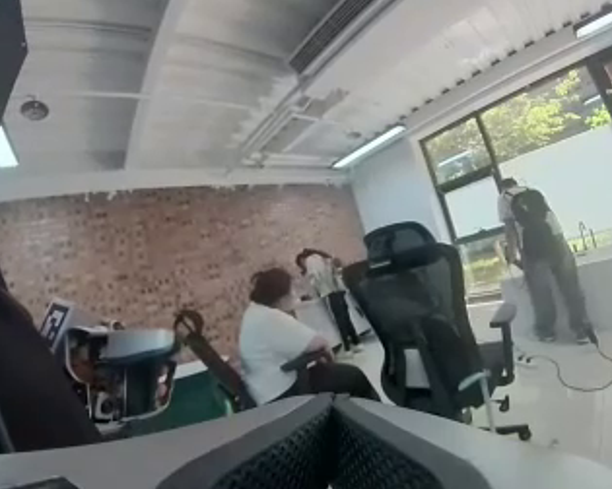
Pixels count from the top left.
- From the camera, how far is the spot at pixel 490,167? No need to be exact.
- 4.6 m.
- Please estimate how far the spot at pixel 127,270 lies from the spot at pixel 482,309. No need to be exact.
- 5.5 m.
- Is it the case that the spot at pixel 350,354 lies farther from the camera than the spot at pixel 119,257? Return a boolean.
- True
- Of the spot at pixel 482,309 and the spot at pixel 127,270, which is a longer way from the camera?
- The spot at pixel 482,309.
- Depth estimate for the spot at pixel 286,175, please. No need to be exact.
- 5.6 m.
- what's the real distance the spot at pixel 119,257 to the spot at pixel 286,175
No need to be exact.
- 3.3 m.
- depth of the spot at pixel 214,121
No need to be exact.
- 3.8 m.
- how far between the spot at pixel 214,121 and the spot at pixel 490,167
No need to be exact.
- 4.6 m.
